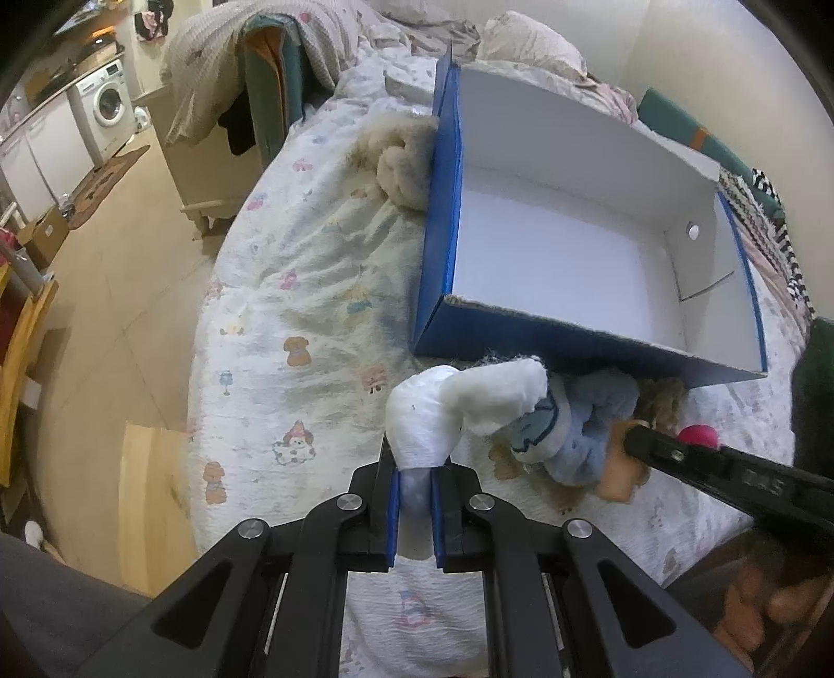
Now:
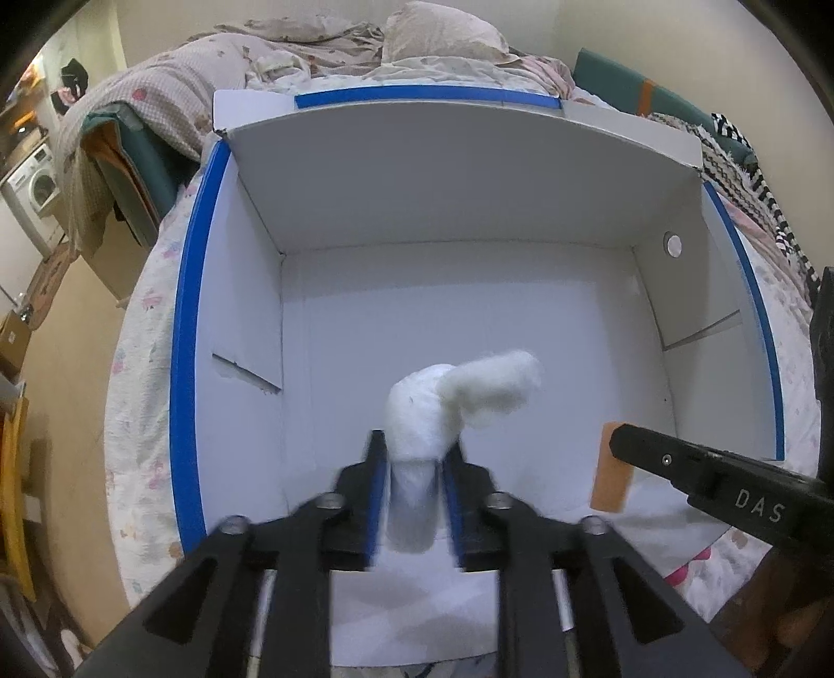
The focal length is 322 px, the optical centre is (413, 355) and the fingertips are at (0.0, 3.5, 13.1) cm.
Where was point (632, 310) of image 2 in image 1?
[660, 267]
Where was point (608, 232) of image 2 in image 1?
[649, 212]
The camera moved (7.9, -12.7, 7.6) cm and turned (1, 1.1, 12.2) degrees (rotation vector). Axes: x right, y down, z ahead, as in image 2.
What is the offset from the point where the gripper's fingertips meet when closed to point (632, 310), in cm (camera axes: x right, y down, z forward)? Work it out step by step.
In image 1: (660, 267)
Lens distortion: too large to triangulate
Estimated depth ~ 23.9 cm
Right of the camera ~ 19.7 cm
Down from the camera ~ -4.0 cm
Offset = (right, down, depth) - fingertips = (19.7, -4.0, 23.9) - (0.0, 3.5, 13.1) = (19.7, -7.5, 10.8) cm
Between the fingers? no
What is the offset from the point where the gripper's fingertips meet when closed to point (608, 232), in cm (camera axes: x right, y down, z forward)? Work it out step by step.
In image 1: (649, 212)
Lens distortion: too large to triangulate
Estimated depth ~ 23.3 cm
Right of the camera ~ 17.3 cm
Down from the camera ~ -10.9 cm
Offset = (right, down, depth) - fingertips = (17.3, -10.9, 23.3) - (0.0, 3.5, 13.1) = (17.3, -14.4, 10.2) cm
Between the fingers? no
